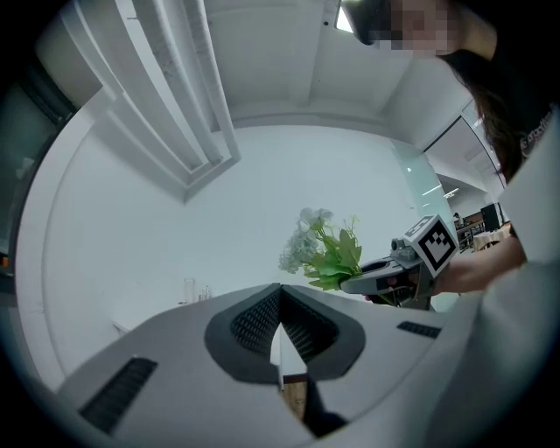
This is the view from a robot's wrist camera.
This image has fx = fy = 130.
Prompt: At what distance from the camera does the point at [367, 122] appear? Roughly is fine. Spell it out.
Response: one thousand one hundred seventy millimetres

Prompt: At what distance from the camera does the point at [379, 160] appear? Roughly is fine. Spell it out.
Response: one thousand thirty-four millimetres

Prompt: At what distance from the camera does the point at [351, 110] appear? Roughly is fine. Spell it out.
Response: one thousand one hundred ninety-eight millimetres

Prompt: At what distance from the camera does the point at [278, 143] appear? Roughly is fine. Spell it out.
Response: one thousand thirty-nine millimetres

